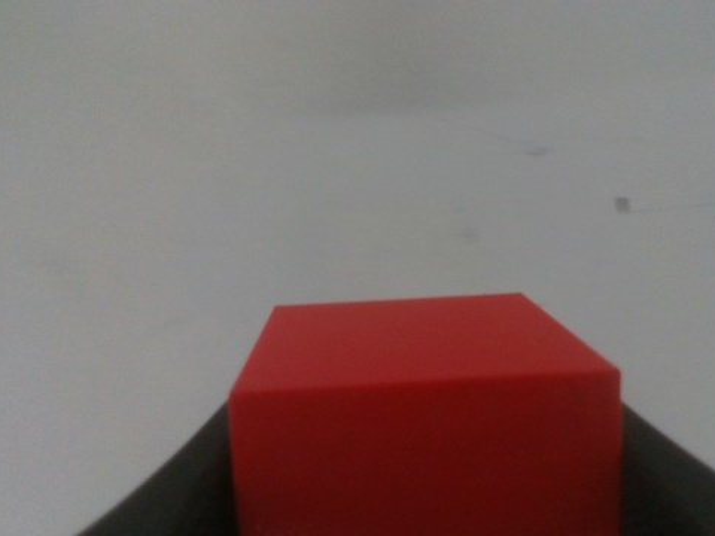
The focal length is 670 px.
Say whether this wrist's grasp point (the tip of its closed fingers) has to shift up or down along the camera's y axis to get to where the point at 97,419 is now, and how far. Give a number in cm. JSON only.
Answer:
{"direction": "down", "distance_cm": 2.0}

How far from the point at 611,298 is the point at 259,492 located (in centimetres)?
16.3

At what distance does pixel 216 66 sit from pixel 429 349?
0.14 metres

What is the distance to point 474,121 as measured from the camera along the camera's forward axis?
0.22m

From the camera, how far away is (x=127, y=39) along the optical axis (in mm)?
215

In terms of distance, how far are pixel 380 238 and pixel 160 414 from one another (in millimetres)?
93

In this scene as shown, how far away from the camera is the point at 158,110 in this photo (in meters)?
0.22

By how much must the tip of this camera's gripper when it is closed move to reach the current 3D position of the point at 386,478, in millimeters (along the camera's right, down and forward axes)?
(-9, 0, -24)

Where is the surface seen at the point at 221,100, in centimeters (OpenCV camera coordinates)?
(-4.3, -5.3, 21.7)

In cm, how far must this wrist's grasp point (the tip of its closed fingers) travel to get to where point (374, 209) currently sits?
11.3

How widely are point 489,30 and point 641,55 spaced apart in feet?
0.17

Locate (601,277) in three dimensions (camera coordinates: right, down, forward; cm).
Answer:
(8.2, 0.3, 22.2)

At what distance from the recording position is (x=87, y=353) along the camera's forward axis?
22.6cm

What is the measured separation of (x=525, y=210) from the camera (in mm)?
220

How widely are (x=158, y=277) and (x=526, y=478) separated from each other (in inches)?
6.25

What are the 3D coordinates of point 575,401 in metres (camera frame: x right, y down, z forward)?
(0.034, 0.021, 0.102)

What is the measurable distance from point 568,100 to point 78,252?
0.17m

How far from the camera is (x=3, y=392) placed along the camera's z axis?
0.23m

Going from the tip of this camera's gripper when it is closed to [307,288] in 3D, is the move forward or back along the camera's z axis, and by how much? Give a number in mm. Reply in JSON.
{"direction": "forward", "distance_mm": 105}

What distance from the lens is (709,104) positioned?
0.21 meters

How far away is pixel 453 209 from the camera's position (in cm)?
22.0

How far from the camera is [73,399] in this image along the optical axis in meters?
0.23
